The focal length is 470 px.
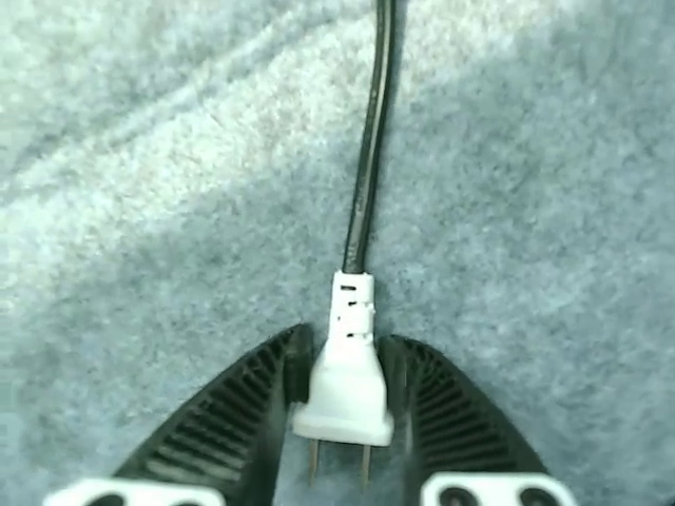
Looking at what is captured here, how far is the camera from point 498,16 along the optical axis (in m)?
0.120

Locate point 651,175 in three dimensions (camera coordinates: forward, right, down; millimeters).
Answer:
(128, 81, -21)

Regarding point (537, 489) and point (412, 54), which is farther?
point (412, 54)

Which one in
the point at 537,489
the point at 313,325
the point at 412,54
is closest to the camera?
the point at 537,489

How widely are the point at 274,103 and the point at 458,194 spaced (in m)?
0.056

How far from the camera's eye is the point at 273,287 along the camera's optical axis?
5.60 inches

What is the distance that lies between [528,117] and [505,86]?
1.0 cm

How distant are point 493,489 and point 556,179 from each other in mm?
84

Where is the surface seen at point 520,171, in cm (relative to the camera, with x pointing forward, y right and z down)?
(12.8, 4.5, -2.2)

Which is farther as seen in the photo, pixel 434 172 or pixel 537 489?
pixel 434 172

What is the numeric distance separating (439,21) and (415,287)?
0.070 m

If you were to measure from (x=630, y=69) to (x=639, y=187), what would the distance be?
3.1 centimetres

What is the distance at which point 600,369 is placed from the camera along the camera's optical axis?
140 millimetres

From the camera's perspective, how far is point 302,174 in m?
0.135

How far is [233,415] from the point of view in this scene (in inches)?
3.55

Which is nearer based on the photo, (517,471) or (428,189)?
(517,471)

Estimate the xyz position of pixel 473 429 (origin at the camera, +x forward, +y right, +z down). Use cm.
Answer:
(8.9, 2.3, 3.3)

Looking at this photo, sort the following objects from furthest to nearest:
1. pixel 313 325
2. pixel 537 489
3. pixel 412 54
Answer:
pixel 313 325 → pixel 412 54 → pixel 537 489

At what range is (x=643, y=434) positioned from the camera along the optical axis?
14.4 cm

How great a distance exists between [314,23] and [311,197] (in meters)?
0.046

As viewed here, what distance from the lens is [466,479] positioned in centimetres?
7.6

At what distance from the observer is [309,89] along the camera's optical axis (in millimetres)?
130

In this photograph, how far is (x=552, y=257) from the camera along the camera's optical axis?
133 millimetres
